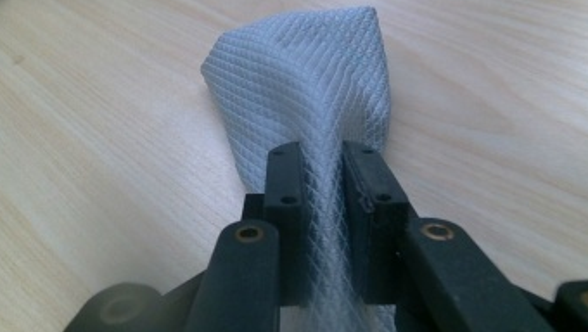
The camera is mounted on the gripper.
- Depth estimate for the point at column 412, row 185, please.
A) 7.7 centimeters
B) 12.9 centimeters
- B
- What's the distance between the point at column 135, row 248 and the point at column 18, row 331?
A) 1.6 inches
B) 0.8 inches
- A
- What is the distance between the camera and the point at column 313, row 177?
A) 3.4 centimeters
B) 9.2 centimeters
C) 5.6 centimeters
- B
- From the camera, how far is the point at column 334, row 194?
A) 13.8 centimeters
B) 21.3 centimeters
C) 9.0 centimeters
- C
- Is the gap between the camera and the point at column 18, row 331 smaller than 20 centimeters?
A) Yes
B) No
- A
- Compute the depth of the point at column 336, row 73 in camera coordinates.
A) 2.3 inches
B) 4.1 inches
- B
